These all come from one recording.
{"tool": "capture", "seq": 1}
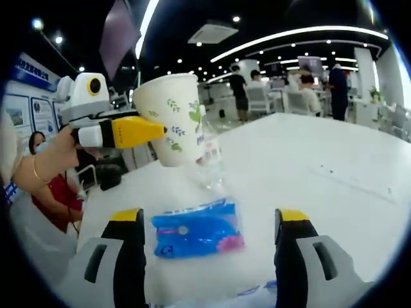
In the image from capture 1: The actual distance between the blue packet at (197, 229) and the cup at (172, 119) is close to 15.3 centimeters.
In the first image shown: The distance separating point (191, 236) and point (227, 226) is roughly 5.5 centimeters.
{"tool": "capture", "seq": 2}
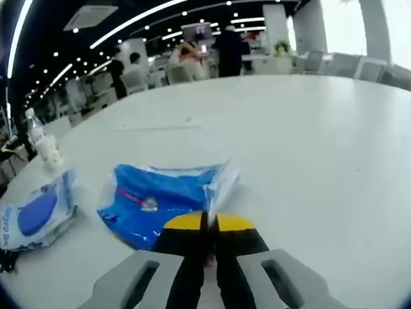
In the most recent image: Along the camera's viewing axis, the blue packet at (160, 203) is 13.5 centimeters out.
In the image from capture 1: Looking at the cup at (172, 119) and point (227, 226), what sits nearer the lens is the cup at (172, 119).
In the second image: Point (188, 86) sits 75.1 centimeters from the camera.
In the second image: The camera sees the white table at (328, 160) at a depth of 15.6 centimeters.
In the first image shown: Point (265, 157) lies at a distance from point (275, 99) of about 321.2 centimeters.
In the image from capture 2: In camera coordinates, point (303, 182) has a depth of 14.3 centimeters.
